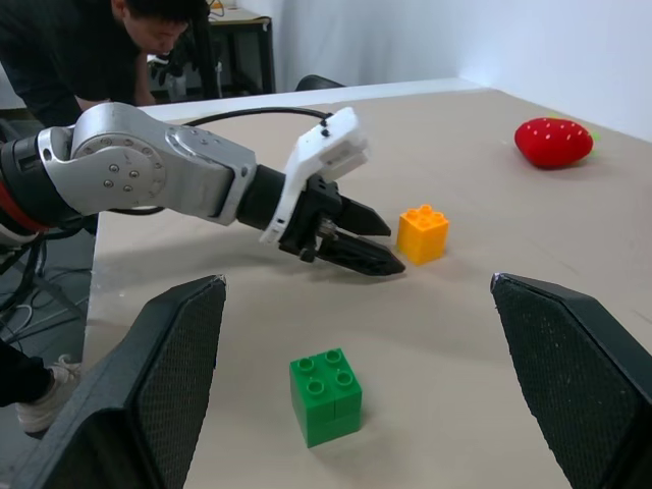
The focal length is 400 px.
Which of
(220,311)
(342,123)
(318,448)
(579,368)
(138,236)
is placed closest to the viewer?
(579,368)

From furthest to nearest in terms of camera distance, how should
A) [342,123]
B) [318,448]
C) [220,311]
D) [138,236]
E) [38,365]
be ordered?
[38,365] → [138,236] → [342,123] → [318,448] → [220,311]

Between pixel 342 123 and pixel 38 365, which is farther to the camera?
pixel 38 365

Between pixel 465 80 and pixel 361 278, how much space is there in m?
0.776

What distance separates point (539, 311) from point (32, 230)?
0.293 m

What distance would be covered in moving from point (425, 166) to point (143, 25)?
0.738m

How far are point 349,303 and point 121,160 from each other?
0.178 meters

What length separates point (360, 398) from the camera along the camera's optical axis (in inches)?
7.92

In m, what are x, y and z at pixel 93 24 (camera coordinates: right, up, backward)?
(-0.506, 0.492, -0.884)

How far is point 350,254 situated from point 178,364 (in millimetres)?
248

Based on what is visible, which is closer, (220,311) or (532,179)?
(220,311)

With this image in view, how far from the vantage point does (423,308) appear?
0.292 metres

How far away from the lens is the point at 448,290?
310 millimetres

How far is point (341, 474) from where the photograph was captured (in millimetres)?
196

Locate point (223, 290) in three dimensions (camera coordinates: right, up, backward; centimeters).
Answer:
(-2.5, -1.1, -10.2)

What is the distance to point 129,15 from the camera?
2.820ft

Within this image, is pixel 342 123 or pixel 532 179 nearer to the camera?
pixel 342 123

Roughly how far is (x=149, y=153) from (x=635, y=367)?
9.88 inches

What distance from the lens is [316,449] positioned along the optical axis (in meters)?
0.208

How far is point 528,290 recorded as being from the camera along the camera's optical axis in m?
0.085

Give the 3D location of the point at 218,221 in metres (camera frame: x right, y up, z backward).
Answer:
(-0.075, 0.018, -0.295)

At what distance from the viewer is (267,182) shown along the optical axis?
0.956 feet

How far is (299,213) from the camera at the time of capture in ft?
0.968
